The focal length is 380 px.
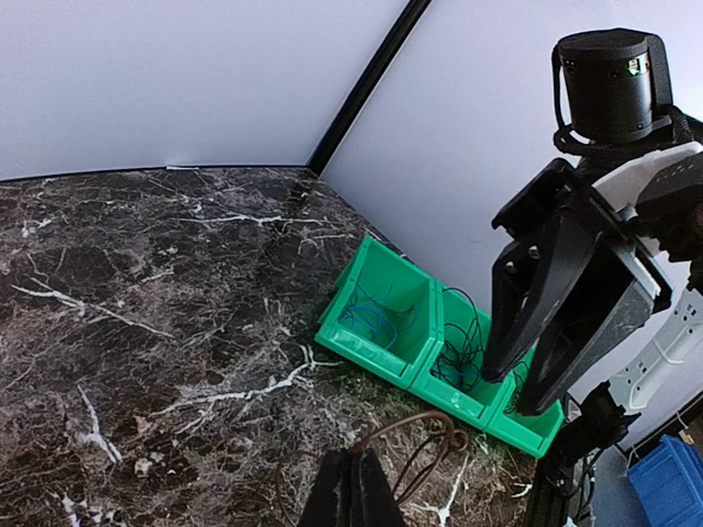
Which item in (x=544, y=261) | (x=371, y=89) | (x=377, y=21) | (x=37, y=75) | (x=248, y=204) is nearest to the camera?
(x=544, y=261)

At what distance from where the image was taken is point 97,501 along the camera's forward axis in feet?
0.61

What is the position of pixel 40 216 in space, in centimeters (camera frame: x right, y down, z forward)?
(-33.9, -5.4, 32.6)

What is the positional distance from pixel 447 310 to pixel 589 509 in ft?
1.36

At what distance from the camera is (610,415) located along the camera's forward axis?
0.41m

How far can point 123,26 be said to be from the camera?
0.35 m

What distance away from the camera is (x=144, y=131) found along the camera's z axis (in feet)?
1.60

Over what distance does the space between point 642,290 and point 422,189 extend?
0.67 meters

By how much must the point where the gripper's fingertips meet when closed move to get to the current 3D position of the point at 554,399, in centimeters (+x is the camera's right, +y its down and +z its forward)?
(8.8, 0.3, 4.5)

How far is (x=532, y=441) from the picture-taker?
42.4cm

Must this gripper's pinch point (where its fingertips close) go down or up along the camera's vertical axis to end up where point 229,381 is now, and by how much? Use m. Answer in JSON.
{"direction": "down", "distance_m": 0.054}

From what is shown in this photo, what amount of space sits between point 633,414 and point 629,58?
0.49 m

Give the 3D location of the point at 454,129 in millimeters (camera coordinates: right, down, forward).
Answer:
(229, -280, 718)

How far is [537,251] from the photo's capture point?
0.520 ft

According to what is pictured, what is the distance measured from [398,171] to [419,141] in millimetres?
83

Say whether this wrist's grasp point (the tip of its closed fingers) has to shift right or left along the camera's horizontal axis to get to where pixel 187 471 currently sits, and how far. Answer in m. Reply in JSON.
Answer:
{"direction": "left", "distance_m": 0.121}

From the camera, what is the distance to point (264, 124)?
2.223ft

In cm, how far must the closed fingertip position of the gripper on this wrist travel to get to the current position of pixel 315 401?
28.6

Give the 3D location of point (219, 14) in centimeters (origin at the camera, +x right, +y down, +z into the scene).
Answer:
(-17.5, -35.5, 43.4)

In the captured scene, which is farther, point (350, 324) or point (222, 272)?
point (350, 324)

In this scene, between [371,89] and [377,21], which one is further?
[371,89]

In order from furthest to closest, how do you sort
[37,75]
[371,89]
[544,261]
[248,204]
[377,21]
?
[371,89], [377,21], [248,204], [37,75], [544,261]

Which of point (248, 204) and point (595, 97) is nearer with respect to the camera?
point (595, 97)

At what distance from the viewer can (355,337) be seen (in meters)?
0.40

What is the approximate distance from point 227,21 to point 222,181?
10.16 inches

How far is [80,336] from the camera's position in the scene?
27.0cm

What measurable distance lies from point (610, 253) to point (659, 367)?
1.285 feet
